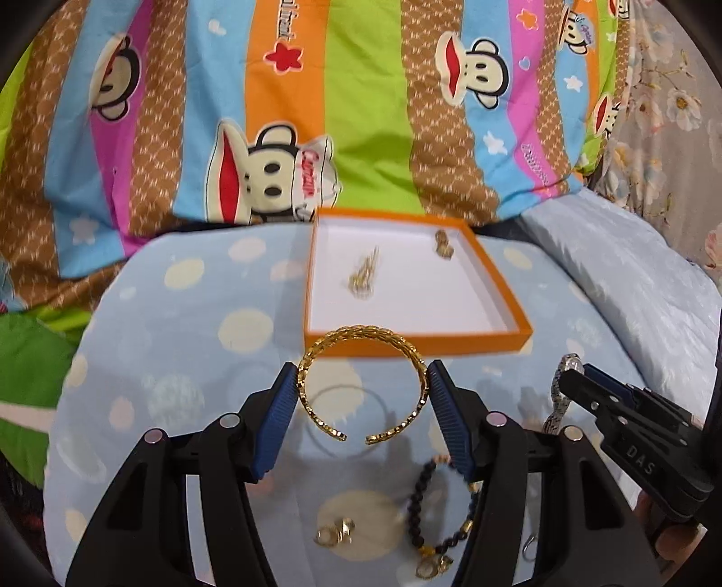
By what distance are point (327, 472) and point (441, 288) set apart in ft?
0.72

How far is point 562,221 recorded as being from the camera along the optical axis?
0.42 metres

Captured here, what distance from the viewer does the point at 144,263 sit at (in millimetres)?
275

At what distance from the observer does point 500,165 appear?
0.47m

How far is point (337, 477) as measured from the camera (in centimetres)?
15.1

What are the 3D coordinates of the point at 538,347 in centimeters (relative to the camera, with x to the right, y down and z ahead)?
(18.8, 5.8, 24.8)

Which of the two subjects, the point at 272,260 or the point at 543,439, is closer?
the point at 543,439

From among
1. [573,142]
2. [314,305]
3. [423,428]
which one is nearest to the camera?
[423,428]

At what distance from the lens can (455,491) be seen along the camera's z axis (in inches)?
5.75

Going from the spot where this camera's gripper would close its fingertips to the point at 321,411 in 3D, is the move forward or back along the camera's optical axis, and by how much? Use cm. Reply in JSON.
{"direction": "forward", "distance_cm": 5.5}

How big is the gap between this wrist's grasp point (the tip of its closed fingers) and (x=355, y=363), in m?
0.09

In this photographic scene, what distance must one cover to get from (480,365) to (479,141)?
1.486ft

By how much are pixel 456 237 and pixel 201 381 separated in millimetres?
354

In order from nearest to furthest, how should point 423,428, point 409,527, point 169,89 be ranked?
point 409,527
point 423,428
point 169,89

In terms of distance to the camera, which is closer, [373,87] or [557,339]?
[557,339]

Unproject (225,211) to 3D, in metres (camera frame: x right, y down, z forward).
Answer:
(-0.205, -0.124, 0.374)

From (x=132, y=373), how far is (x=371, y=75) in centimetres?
53.8

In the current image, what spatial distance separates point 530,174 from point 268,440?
653 millimetres

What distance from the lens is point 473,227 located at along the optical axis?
471mm

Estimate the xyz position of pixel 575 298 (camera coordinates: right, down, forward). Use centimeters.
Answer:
(31.4, 0.8, 31.9)

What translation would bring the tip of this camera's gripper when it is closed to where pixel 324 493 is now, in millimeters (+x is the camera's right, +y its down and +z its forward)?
(-23, 92, 11)

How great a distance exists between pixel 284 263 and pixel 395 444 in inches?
8.45

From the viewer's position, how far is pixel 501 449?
0.06 metres

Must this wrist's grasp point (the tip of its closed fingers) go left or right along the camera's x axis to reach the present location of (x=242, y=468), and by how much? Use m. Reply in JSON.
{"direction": "left", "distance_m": 0.030}

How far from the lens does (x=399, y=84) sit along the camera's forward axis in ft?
1.28

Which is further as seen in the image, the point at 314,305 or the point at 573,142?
the point at 573,142

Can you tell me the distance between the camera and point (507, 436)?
0.06m
